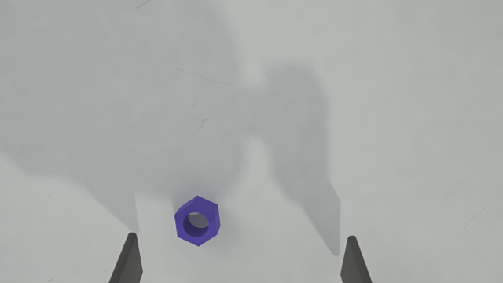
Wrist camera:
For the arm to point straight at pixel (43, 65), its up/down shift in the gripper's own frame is 6.1 centimetres up.
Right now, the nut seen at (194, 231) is 2.3 centimetres from the gripper tips.
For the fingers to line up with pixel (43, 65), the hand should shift 7.8 centimetres to the left.
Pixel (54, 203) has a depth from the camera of 15.6 centimetres.
